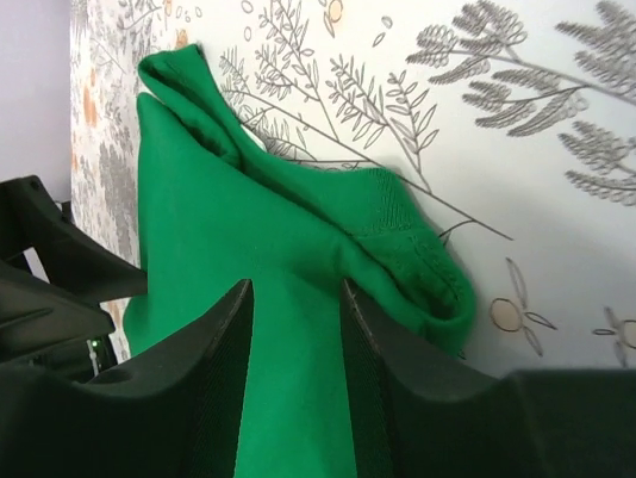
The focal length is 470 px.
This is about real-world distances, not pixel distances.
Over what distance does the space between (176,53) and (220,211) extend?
0.333 ft

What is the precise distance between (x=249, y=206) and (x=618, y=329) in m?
0.129

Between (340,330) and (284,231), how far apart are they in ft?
0.133

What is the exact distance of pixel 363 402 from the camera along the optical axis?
0.304ft

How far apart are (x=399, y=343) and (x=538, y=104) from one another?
0.059 metres

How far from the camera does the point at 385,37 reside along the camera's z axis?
0.134m

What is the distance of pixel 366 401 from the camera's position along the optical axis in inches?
3.56

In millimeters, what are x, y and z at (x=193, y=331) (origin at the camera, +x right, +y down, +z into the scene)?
(-26, 19, 97)

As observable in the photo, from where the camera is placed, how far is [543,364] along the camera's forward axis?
10.7 centimetres

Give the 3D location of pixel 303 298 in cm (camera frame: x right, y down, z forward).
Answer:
(-0.5, 2.1, 16.8)

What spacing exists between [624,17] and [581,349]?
0.065 metres

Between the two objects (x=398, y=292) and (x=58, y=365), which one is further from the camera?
(x=58, y=365)

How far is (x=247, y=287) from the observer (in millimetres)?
129

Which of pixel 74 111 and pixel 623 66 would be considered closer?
pixel 623 66

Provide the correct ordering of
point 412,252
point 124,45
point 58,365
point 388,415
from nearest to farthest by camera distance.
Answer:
point 388,415, point 412,252, point 124,45, point 58,365

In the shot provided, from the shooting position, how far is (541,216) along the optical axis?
0.103 m

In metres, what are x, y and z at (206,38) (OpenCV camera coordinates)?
(-0.057, -0.102, 0.233)

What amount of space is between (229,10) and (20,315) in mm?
205

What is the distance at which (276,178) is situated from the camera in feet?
0.594

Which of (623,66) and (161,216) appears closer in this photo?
(623,66)

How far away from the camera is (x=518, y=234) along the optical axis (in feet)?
0.354

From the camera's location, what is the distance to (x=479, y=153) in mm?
114

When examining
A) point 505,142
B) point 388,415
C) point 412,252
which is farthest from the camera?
point 412,252
